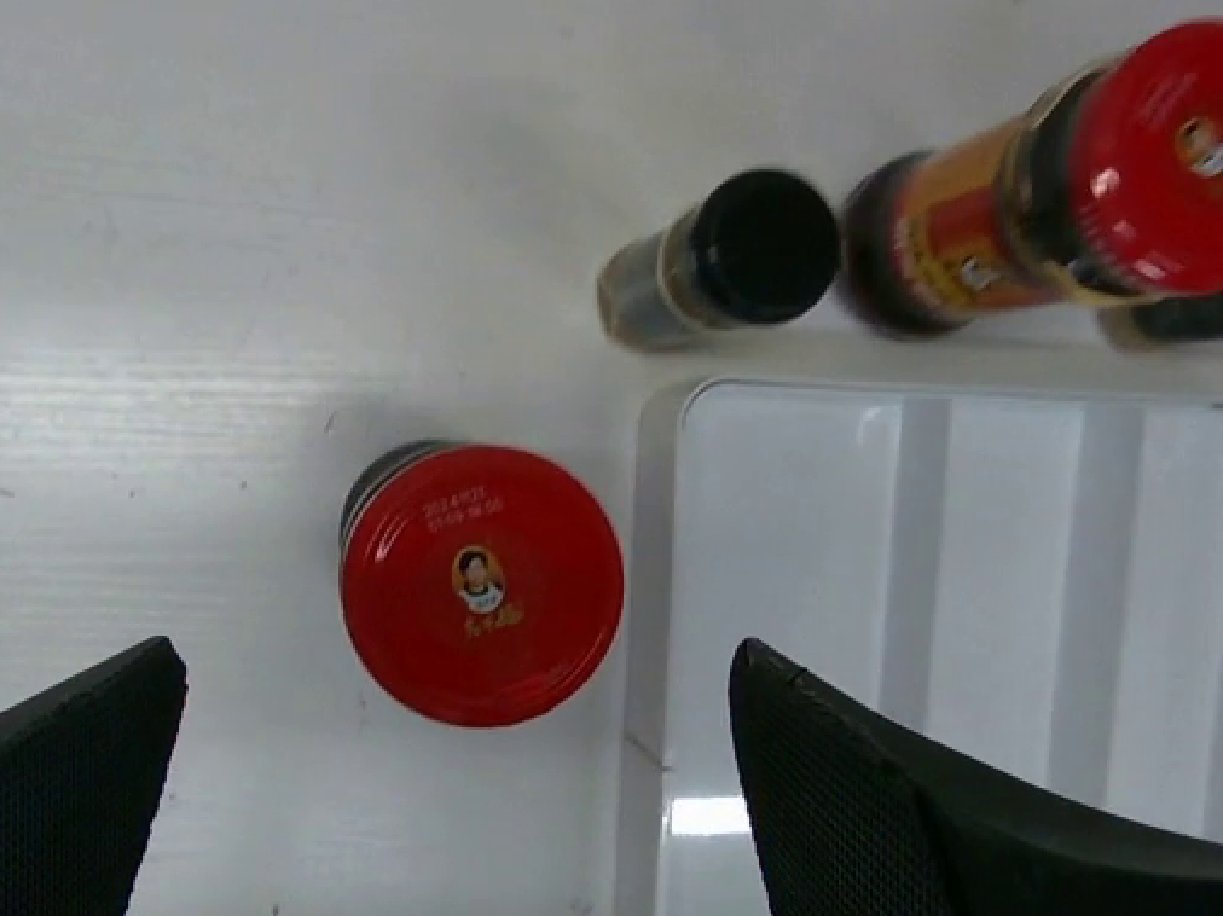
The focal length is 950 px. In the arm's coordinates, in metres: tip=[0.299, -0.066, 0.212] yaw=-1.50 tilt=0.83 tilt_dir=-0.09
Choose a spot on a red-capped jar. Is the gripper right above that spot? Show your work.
Red-capped jar: pixel (479, 571)
Where the gripper would land: (413, 601)
Offset right in the image: about 0.015 m
Offset up in the image: about 0.007 m
Image right, in the arm's axes = (cos(yaw), sin(yaw)) = (cos(-1.50), sin(-1.50)) = (0.071, -0.997)
Image up, in the arm's axes = (-sin(yaw), cos(yaw)) = (0.997, 0.071)
Move = offset right * image right + offset up * image up = 0.015 * (0.071, -0.997) + 0.007 * (0.997, 0.071) = (0.008, -0.014) m
Goal = tip + move = (0.299, -0.066) + (0.008, -0.014) = (0.307, -0.080) m
Distance to move = sqrt(0.008^2 + (-0.014)^2) = 0.016 m
Lined up (within 0.02 m)? 0.016 < 0.02, so yes
